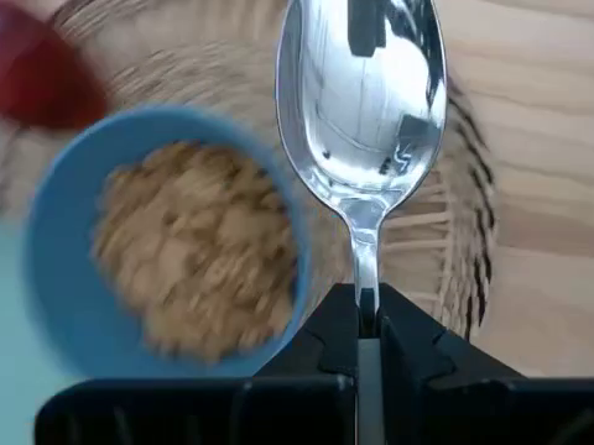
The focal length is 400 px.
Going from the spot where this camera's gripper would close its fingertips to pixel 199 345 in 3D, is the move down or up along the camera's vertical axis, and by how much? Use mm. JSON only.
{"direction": "down", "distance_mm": 50}

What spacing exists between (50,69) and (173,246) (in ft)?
0.396

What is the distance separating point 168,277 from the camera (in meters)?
0.225

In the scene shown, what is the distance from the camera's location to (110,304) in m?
0.244

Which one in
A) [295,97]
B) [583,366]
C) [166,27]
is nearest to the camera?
[295,97]

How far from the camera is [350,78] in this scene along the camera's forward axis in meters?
0.112

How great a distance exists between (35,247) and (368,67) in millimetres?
202

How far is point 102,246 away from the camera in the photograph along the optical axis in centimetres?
24.5

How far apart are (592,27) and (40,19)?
1.028ft

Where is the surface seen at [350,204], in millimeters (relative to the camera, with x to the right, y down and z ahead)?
(15, -5, 108)

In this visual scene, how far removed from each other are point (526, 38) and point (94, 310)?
0.302m

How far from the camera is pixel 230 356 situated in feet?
0.742

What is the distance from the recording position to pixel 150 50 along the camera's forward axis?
0.293 metres

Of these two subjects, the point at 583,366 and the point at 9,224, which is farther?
the point at 9,224

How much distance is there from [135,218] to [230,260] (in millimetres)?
63

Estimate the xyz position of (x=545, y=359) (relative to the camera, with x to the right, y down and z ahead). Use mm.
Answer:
(148, 82, 229)

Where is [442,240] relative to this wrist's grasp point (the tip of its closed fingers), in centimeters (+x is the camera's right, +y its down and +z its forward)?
(7.0, -0.8, 13.3)

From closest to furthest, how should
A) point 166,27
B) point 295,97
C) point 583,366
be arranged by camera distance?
point 295,97 < point 583,366 < point 166,27

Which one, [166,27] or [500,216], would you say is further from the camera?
[166,27]

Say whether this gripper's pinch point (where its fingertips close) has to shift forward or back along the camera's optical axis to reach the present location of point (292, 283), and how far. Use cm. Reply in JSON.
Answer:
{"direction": "forward", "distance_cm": 11.3}

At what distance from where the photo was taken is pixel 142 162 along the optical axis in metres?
0.239

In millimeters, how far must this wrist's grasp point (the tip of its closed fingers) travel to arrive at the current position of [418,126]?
48

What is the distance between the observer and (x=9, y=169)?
1.037 feet

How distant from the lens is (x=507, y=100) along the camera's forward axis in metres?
0.237

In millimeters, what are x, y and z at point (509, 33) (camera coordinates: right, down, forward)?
(130, -116, 238)

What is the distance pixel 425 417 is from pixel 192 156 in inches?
7.60

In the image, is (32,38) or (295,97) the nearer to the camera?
(295,97)
